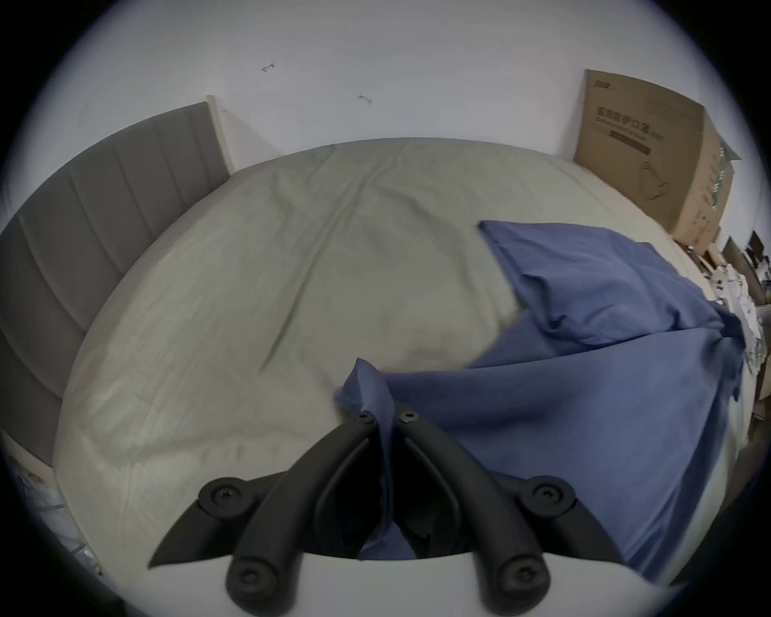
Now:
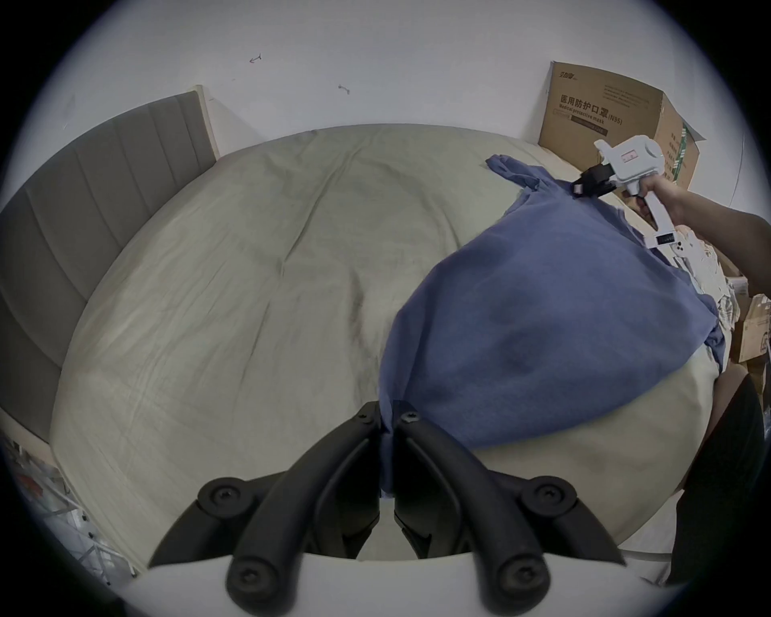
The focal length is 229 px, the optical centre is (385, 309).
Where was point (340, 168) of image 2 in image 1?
[353, 201]
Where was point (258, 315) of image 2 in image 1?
[230, 452]
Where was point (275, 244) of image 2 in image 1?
[254, 333]
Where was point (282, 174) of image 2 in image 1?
[284, 206]
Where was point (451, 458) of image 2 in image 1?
on the gripper
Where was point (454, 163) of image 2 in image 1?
[495, 194]
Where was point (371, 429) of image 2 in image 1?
on the gripper
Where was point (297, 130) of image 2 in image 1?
[315, 144]
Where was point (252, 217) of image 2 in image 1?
[238, 274]
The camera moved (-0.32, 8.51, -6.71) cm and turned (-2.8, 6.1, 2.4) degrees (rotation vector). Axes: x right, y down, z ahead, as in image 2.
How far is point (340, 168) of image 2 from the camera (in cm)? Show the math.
In image 1: (353, 201)
Lens distortion: too large to triangulate
Depth by eye ≈ 34.9 cm
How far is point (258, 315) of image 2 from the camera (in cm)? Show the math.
In image 1: (230, 452)
Lens distortion: too large to triangulate
Depth by eye ≈ 16.4 cm
